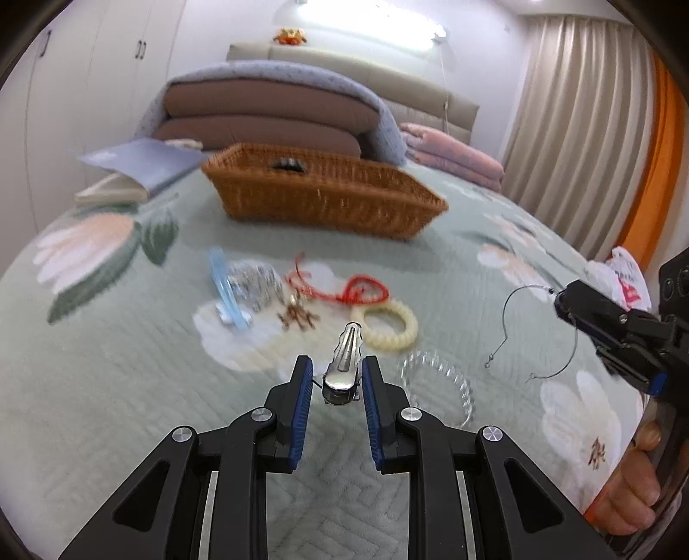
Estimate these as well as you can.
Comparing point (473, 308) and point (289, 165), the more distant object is point (289, 165).
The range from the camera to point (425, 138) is 46.3 inches.
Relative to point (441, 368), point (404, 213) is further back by 4.5 inches.
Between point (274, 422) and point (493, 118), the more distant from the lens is point (493, 118).
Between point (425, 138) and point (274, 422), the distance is 58.2 inches.
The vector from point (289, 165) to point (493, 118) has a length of 97.1 inches.
